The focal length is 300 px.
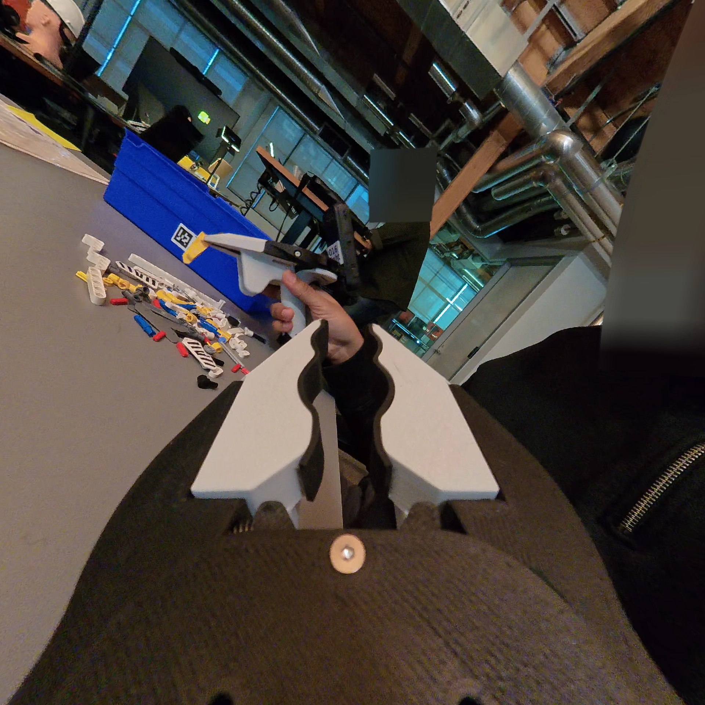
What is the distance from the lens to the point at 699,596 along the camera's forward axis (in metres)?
0.151

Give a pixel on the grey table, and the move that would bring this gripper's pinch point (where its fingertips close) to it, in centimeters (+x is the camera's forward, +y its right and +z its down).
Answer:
(57, 400), offset (-1.0, -14.3, 3.8)

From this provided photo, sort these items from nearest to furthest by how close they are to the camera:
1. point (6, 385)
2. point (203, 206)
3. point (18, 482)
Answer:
point (18, 482) → point (6, 385) → point (203, 206)

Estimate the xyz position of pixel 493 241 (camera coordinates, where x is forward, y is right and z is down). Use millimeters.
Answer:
(4296, 2050, -1608)

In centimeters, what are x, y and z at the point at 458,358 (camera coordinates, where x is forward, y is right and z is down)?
(358.6, 128.4, 7.3)

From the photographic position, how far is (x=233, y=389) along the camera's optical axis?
9.2cm

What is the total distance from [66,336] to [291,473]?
0.198 metres

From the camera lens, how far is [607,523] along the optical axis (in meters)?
0.194

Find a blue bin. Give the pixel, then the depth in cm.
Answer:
[172,206], 42.2 cm

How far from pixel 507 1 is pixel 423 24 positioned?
907mm

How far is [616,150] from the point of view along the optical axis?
2.435 meters

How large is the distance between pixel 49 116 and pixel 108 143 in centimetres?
31.1

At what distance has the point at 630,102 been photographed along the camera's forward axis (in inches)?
95.63

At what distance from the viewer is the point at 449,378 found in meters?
3.527

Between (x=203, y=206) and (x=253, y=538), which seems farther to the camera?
(x=203, y=206)

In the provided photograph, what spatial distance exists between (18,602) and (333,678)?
0.365 feet

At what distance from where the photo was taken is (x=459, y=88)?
8.329 ft

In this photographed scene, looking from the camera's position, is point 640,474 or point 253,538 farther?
point 640,474

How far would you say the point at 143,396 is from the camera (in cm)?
18.1
